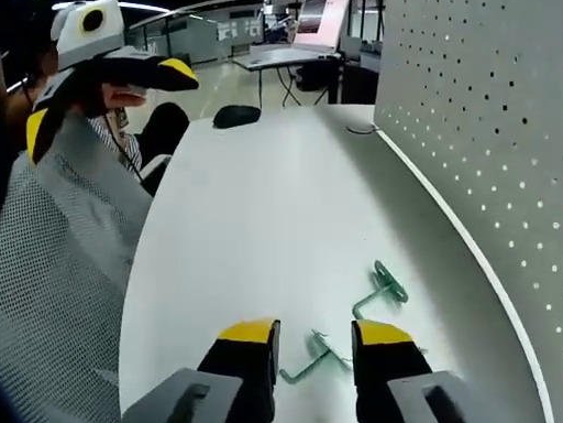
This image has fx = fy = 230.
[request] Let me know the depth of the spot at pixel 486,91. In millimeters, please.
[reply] About 135 mm.
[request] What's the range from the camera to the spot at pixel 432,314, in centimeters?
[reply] About 15.4 cm.
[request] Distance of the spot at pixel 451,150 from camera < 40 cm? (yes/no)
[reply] Yes.
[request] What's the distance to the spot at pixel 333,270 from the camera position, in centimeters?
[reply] About 20.0 cm.
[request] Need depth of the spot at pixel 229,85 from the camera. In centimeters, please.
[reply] About 371.8 cm.
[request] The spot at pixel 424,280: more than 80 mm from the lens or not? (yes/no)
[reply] Yes.
